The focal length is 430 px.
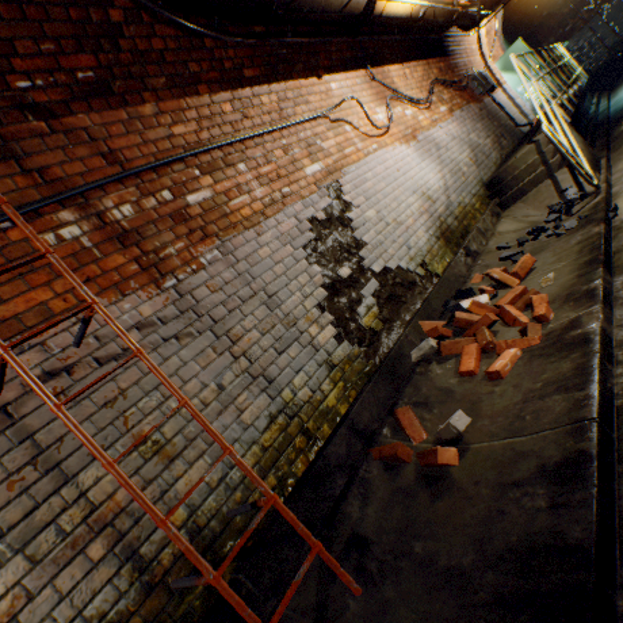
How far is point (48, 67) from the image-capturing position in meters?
2.78

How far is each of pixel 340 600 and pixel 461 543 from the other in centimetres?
63

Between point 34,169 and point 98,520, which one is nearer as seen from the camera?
point 98,520

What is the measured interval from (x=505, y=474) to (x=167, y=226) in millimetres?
2628

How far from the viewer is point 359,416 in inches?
124

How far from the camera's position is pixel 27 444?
6.46 feet

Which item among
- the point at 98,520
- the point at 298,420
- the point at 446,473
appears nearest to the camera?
the point at 98,520

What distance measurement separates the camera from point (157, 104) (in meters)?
3.42

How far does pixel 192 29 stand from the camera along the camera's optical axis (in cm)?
343

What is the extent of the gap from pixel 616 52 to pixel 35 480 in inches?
897

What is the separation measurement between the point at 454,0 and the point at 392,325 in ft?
23.6

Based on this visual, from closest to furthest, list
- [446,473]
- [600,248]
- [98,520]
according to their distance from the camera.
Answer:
1. [98,520]
2. [446,473]
3. [600,248]

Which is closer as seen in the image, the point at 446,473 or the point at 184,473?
the point at 184,473

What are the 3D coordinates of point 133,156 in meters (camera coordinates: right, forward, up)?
(-1.29, 3.13, 1.12)

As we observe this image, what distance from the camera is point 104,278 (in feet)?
8.54

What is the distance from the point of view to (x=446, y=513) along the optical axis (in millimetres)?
2252

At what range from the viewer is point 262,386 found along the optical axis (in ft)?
9.53

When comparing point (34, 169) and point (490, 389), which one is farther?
point (490, 389)

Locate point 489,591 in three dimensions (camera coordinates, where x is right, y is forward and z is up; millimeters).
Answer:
(718, 1739, -1133)

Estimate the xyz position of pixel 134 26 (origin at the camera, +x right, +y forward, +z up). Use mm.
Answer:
(-1344, 3319, 2157)

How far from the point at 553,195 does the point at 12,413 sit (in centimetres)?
677

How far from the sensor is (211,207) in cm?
343

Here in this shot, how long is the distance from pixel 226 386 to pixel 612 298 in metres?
2.92
